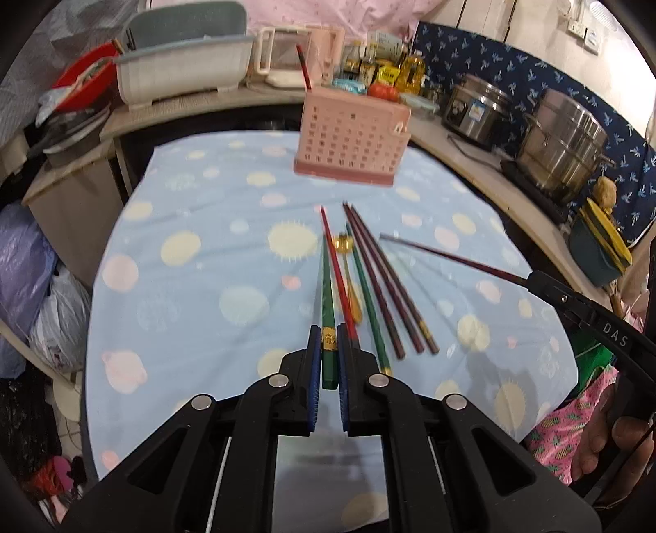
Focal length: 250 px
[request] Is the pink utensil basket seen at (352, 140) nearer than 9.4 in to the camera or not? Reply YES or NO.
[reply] NO
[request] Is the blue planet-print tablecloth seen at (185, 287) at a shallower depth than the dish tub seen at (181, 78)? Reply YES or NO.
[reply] YES
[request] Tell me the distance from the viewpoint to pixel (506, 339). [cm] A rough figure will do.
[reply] Roughly 26 cm
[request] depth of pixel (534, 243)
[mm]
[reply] Roughly 523 mm
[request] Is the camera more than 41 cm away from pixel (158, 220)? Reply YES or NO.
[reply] NO
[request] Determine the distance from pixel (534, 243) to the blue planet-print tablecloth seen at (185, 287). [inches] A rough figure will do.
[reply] Roughly 31 in
